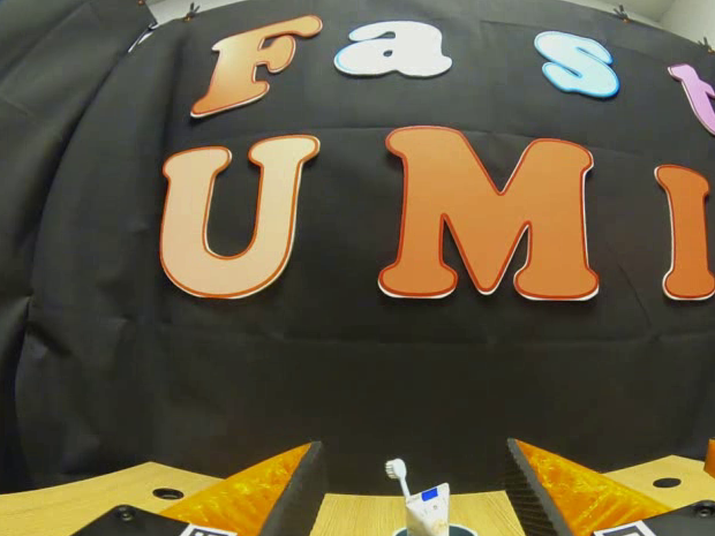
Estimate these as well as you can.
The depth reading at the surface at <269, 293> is 0.58 meters.
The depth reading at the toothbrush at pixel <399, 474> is 0.29 meters.
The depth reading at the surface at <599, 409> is 0.50 meters.
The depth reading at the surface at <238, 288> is 0.58 meters.
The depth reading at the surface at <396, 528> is 0.41 meters.
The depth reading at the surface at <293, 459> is 0.12 meters.
